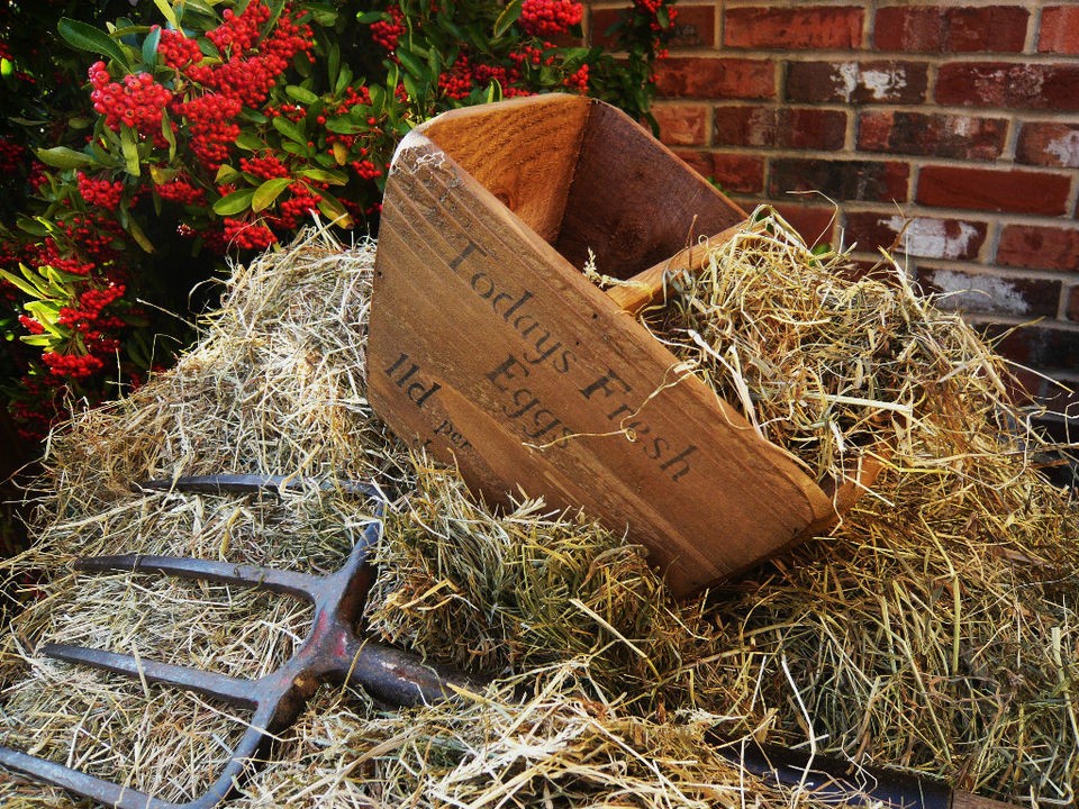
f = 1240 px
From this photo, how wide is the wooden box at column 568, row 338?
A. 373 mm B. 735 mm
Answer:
A. 373 mm
